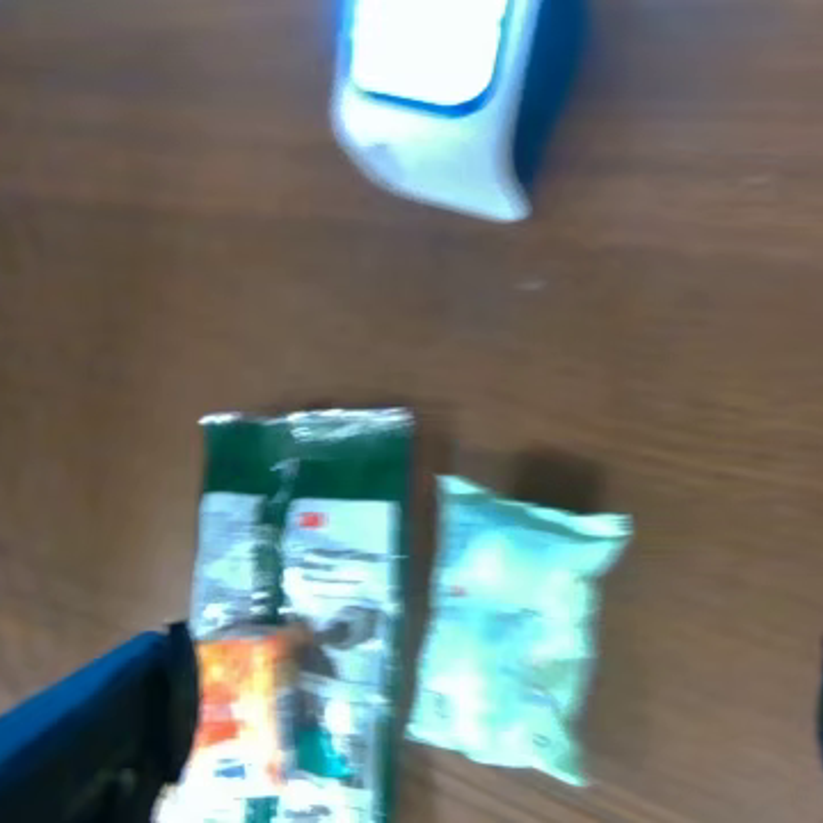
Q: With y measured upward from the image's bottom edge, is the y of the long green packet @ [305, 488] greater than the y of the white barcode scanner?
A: No
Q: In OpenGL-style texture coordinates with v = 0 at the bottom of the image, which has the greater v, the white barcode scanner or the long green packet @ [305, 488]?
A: The white barcode scanner
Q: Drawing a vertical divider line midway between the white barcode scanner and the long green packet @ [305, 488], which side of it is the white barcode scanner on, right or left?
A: Right
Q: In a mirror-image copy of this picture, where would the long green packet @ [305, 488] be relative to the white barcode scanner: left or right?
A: Right
